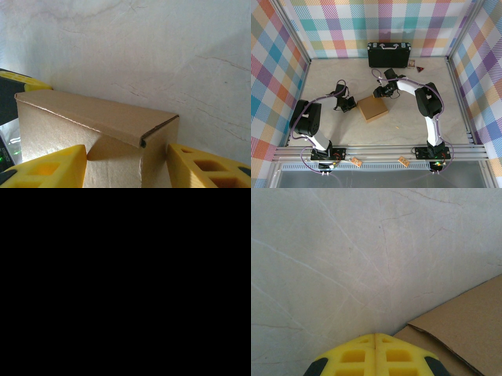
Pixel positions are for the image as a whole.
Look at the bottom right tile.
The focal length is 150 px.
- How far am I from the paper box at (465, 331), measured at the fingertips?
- approx 2.0in
